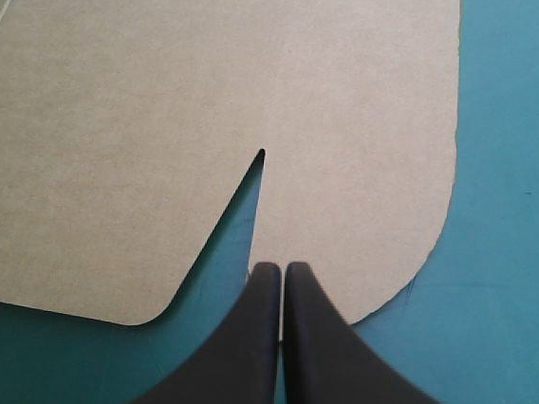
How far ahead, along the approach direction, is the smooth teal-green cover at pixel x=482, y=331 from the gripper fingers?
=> 0.069 m
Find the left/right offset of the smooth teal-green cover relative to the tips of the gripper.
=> 0.090 m to the right
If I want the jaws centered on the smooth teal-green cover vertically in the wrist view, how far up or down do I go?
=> 0.067 m down
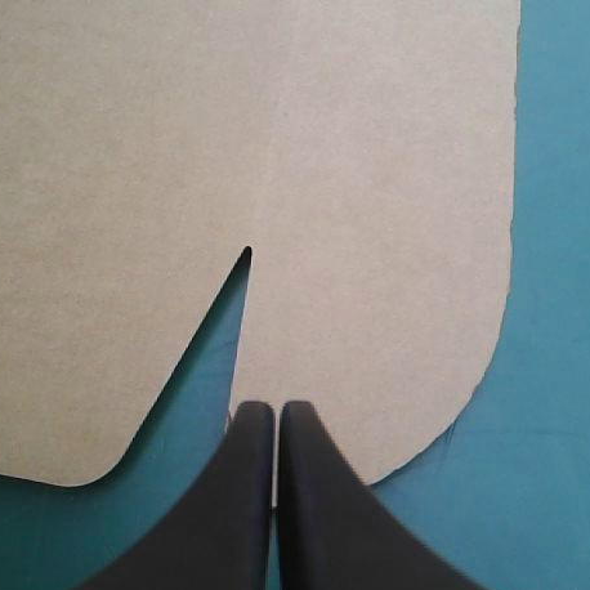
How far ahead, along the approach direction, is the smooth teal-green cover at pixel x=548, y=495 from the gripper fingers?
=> 0.069 m
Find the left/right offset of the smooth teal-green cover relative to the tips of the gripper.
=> 0.090 m to the right
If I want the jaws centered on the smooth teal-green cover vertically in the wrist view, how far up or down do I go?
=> 0.067 m down
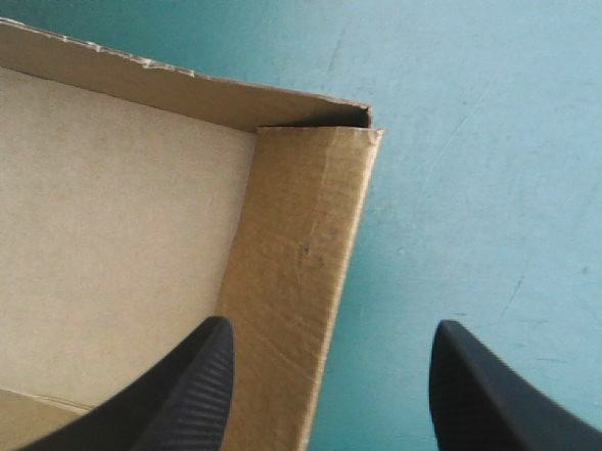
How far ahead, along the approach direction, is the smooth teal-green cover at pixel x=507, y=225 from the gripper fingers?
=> 0.164 m
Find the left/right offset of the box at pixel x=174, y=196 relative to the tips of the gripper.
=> 0.087 m to the left
